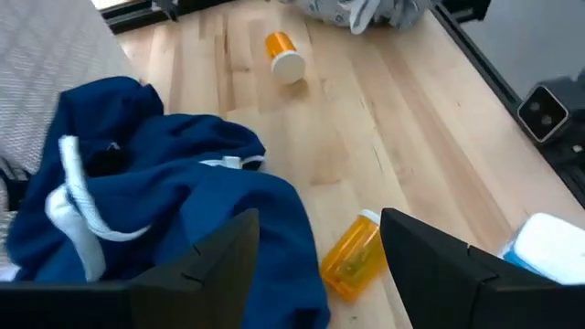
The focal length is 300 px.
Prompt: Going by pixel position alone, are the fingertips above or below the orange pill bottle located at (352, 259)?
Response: above

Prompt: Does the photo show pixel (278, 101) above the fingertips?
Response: yes

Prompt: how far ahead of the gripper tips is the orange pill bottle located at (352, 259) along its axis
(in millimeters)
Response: 107

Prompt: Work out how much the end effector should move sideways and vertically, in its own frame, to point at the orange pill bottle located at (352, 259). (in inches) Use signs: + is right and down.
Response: 1.4, 3.9

